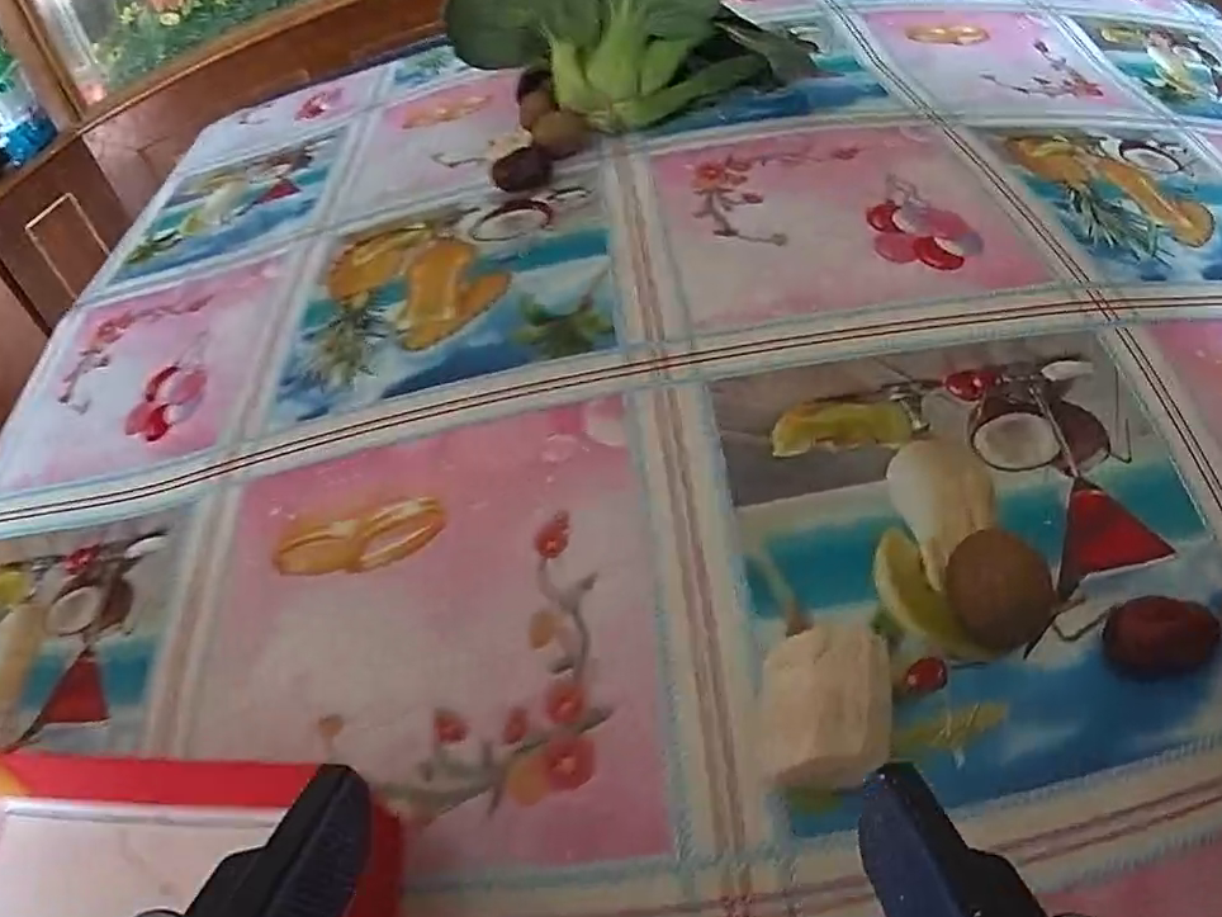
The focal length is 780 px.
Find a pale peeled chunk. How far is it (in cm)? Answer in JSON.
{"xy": [830, 704], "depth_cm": 12.8}
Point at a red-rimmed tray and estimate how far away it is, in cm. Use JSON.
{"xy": [95, 767], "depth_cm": 13.8}
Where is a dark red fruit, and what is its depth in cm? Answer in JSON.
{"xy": [1160, 634], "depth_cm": 13.8}
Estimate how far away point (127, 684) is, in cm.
18.8
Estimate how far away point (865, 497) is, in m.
0.17
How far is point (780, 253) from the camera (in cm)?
23.2
